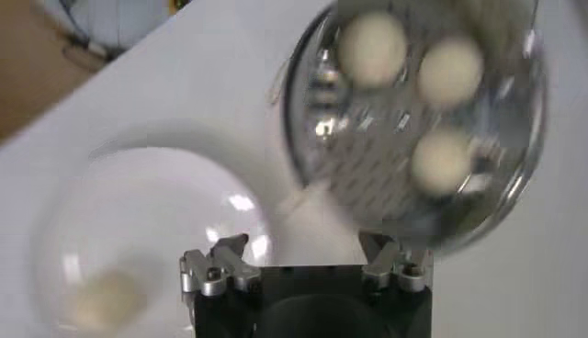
the surface at (168, 136) camera depth	43.4 centimeters
spatial distance the surface at (490, 273) to the surface at (168, 136)	67.5 centimeters
more distant of the surface at (215, 135) / the surface at (539, 244)	The surface at (539, 244)
